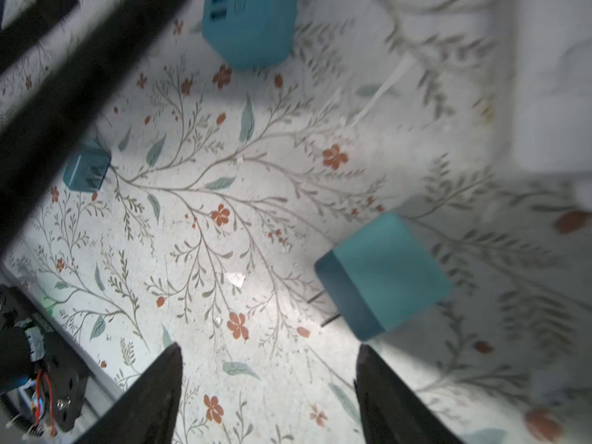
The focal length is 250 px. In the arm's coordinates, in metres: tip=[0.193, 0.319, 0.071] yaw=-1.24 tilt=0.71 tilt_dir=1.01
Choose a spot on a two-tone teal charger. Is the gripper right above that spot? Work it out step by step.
Two-tone teal charger: at (382, 279)
Going straight down, the gripper lands at: (316, 312)
Offset right in the picture ≈ 0.039 m
Offset up in the picture ≈ 0.026 m
Picture right, in the arm's axes = (cos(yaw), sin(yaw)) = (cos(-1.24), sin(-1.24)) = (0.325, -0.946)
Picture up, in the arm's axes = (-sin(yaw), cos(yaw)) = (0.946, 0.325)
Move = offset right · picture right + offset up · picture up = 0.039 · (0.325, -0.946) + 0.026 · (0.946, 0.325) = (0.037, -0.028) m
New position = tip + move = (0.193, 0.319) + (0.037, -0.028) = (0.230, 0.291) m
Length of the move = √(0.037² + (-0.028)²) = 0.046 m
Lined up (within 0.02 m)? 0.046 ≥ 0.02, so no
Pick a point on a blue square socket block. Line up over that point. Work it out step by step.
Blue square socket block: at (246, 28)
Going straight down, the gripper lands at: (316, 312)
Offset right in the picture ≈ -0.026 m
Offset up in the picture ≈ 0.153 m
Picture right, in the arm's axes = (cos(yaw), sin(yaw)) = (cos(-1.24), sin(-1.24)) = (0.325, -0.946)
Picture up, in the arm's axes = (-sin(yaw), cos(yaw)) = (0.946, 0.325)
Move = offset right · picture right + offset up · picture up = -0.026 · (0.325, -0.946) + 0.153 · (0.946, 0.325) = (0.136, 0.074) m
New position = tip + move = (0.193, 0.319) + (0.136, 0.074) = (0.329, 0.393) m
Length of the move = √(0.136² + 0.074²) = 0.155 m
Already lined up (within 0.02 m)? 0.155 ≥ 0.02, so no
